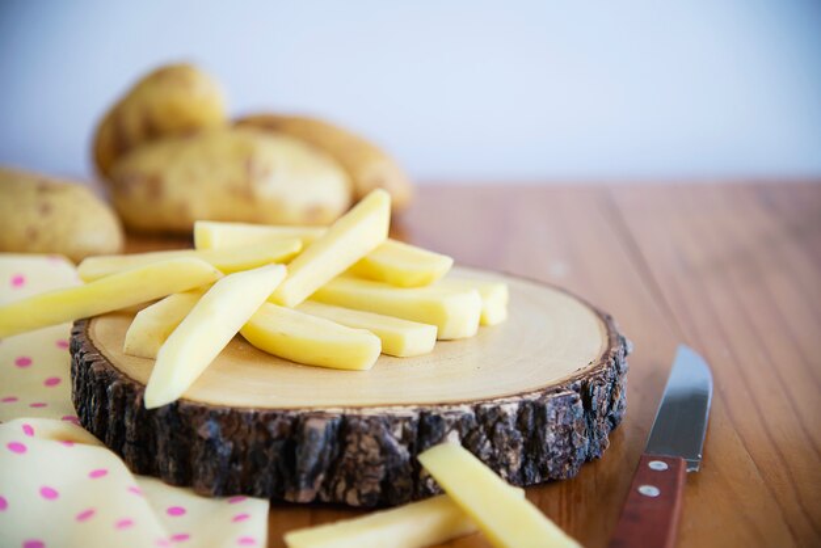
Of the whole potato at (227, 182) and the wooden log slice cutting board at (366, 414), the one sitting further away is the whole potato.
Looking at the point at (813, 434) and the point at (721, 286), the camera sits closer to the point at (813, 434).
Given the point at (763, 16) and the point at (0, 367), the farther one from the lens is the point at (763, 16).
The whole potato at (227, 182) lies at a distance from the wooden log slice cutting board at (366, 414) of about 35.7 cm.
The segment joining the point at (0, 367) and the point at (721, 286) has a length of 37.7 cm.
